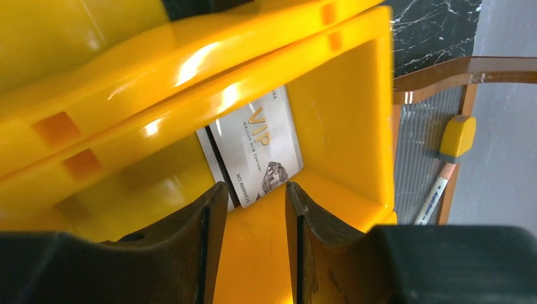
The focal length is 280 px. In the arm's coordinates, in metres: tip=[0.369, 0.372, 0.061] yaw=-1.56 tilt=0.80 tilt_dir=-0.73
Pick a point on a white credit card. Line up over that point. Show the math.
White credit card: at (254, 134)
Going straight down, the gripper lands at: (226, 169)
Gap right in the picture ≈ 0.020 m
Gap up in the picture ≈ 0.020 m
Picture right, in the arm's axes = (cos(yaw), sin(yaw)) = (cos(-1.56), sin(-1.56)) = (0.011, -1.000)
Picture up, in the arm's axes = (-sin(yaw), cos(yaw)) = (1.000, 0.011)
Move = gap right × picture right + gap up × picture up = 0.020 × (0.011, -1.000) + 0.020 × (1.000, 0.011) = (0.020, -0.020) m
Target = tip + move = (0.369, 0.372) + (0.020, -0.020) = (0.389, 0.352) m
Length of the move = √(0.020² + (-0.020)²) = 0.028 m
Lined up before moving (within 0.02 m)? 0.028 ≥ 0.02, so no
